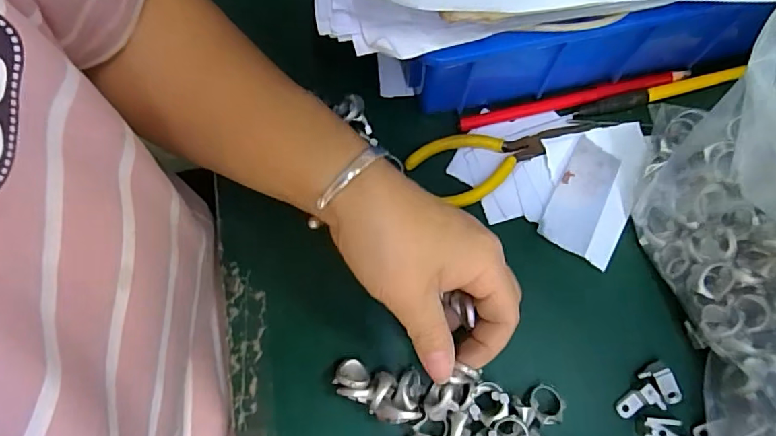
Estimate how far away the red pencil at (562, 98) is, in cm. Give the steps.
Edge pixels: (458, 126), (688, 72)
Actual span across the view ≈ 16.0 cm
Span in pixels = sqrt((688 - 458)^2 + (126 - 72)^2) = 236 px
Focal length ≈ 500 px
Depth = focal length * actual span / span in pixels = 500 * 16.0 / 236 = 33.9 cm
